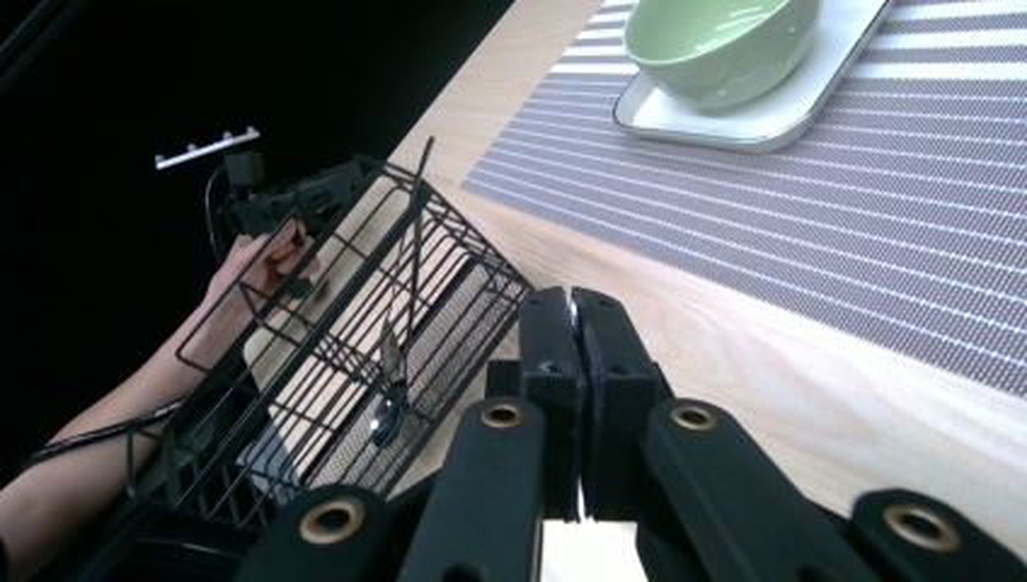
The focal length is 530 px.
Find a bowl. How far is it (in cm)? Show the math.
Pixel: (715, 49)
Endpoints: (628, 54), (805, 54)
Apparent size = 805 - 628 = 177 px
True size ≈ 10.5 cm
Distance from the camera = focal length · true size / apparent size = 530 · 10.5 / 177 = 31.4 cm
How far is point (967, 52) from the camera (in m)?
0.274
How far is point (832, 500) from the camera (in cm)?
20.8
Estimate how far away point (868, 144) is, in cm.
28.0
